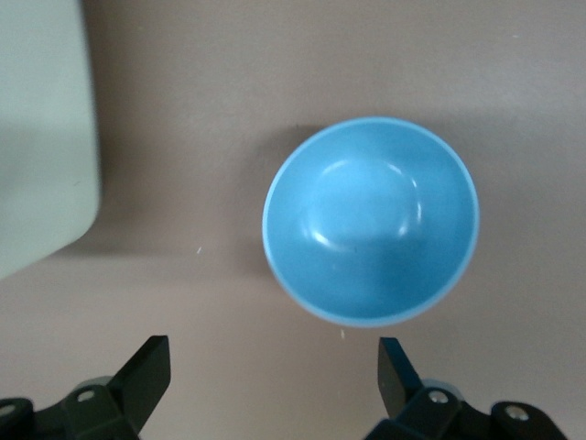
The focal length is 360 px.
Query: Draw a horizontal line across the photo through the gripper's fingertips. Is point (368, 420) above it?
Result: No
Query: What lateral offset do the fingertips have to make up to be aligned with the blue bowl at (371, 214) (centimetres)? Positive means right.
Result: +6.6
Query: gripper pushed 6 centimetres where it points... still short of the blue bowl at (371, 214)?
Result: Yes
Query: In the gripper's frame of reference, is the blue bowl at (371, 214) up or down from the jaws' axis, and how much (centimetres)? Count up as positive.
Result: +6.0
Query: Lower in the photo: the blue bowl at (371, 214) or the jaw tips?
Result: The jaw tips
